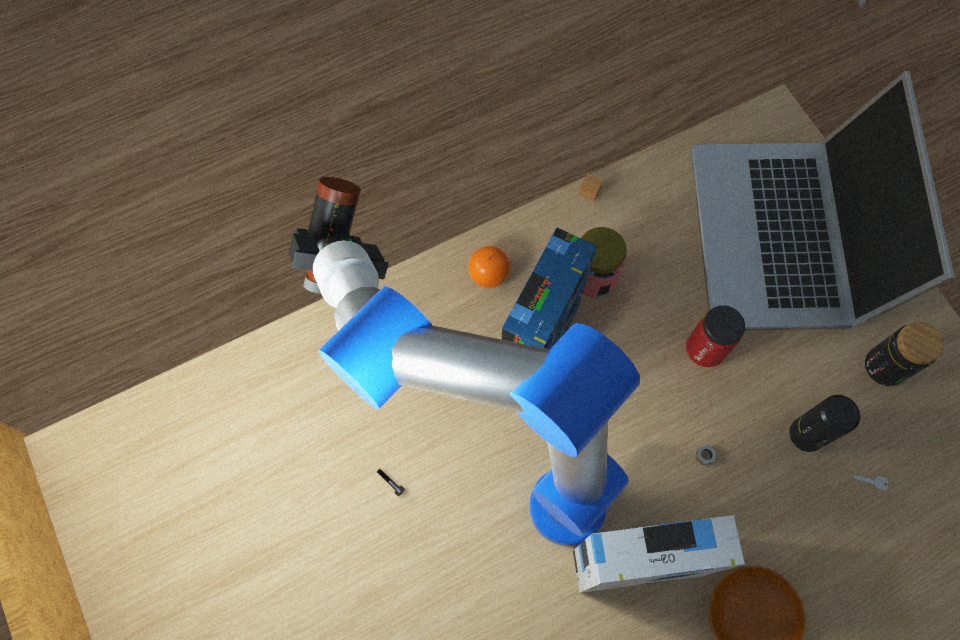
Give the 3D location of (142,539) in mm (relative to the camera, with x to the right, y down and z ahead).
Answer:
(-482, 313, 1238)

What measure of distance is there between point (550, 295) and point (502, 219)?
32.4cm

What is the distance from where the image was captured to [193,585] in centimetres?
121.6

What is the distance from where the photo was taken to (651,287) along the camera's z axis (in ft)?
4.496

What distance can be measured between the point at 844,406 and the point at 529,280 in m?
0.459

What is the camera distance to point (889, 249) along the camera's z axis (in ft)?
4.164

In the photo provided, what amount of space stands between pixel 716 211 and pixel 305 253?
72.9 cm

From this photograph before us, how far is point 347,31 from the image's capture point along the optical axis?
2.333 m

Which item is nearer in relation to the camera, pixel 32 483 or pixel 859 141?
pixel 32 483

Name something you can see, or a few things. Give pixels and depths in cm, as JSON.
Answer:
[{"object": "jar", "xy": [715, 336], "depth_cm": 122.0}, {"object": "laptop", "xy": [823, 221], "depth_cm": 139.6}]

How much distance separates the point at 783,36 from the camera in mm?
2327

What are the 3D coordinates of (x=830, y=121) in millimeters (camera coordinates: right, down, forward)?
(904, -512, 2236)

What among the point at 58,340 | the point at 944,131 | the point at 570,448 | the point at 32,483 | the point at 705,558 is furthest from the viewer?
the point at 944,131

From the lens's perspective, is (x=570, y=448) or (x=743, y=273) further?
(x=743, y=273)

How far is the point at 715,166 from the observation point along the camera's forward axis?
1.431 meters

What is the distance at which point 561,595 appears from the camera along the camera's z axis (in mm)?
1211

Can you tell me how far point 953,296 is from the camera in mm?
2070

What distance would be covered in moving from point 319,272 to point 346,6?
1.631 meters
